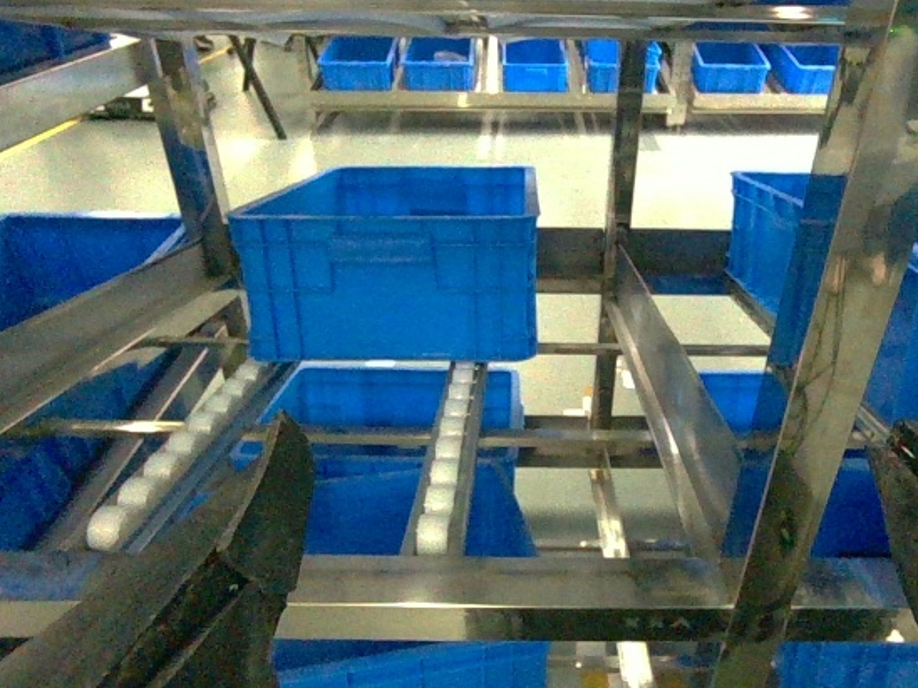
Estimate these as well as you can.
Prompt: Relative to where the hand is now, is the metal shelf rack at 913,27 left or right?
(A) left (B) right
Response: (B)

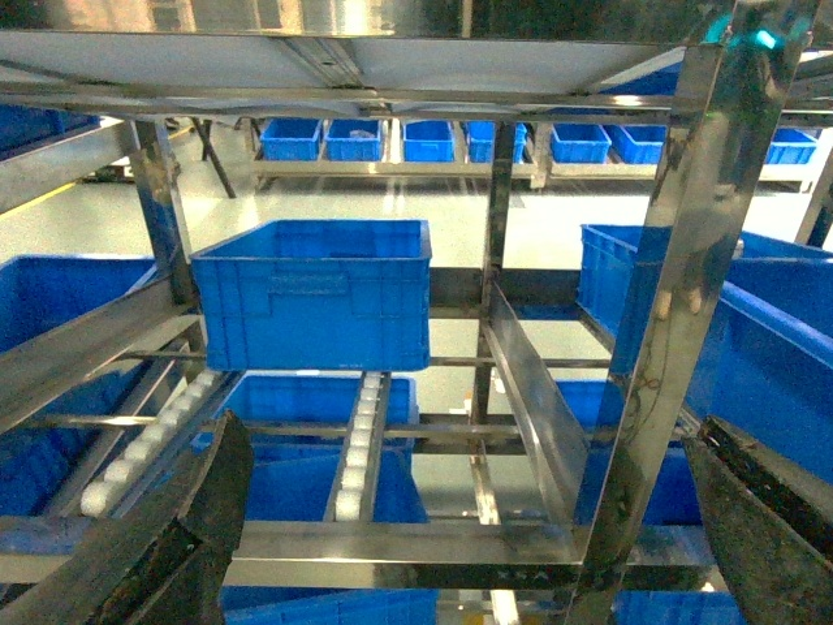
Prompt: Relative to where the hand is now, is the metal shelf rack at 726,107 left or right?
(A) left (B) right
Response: (B)

